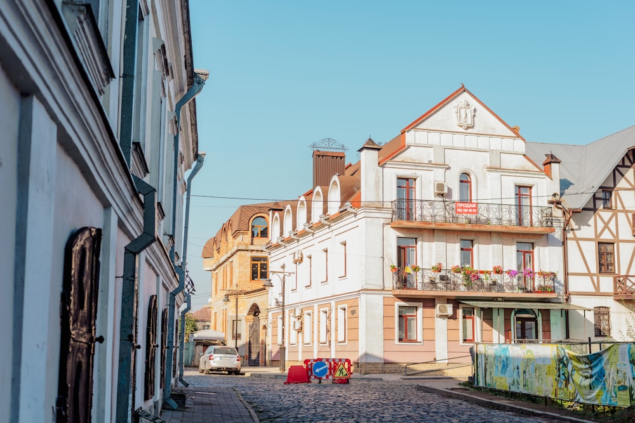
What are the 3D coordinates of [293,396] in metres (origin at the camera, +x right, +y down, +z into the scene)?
(-0.65, 5.09, 20.72)

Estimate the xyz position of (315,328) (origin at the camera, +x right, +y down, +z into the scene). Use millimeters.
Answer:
(-116, 6122, 39531)

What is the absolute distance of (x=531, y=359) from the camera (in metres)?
17.4

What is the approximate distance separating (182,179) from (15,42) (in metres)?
19.9

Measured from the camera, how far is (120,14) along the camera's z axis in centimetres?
648

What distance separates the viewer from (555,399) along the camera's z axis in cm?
1612

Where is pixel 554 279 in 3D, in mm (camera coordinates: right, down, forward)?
(11091, 3207, 35281)

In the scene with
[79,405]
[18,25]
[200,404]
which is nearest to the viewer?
[18,25]

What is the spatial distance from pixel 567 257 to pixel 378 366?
10813 mm

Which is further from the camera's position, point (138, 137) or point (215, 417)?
point (215, 417)

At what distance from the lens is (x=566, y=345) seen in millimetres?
16312

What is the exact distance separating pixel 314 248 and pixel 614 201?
50.0ft

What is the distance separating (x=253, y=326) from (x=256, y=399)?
36.2 meters

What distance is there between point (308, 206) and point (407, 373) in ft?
42.6

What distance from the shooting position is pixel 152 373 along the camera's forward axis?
36.0 ft

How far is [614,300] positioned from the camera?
119 ft

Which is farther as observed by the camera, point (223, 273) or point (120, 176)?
point (223, 273)

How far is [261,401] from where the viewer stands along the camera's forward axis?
1945 cm

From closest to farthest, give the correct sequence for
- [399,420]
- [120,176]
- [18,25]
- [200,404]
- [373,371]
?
[18,25] < [120,176] < [399,420] < [200,404] < [373,371]

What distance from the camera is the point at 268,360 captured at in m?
48.1

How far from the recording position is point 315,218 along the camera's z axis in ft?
132

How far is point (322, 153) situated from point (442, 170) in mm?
10387

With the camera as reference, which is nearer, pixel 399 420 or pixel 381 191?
pixel 399 420
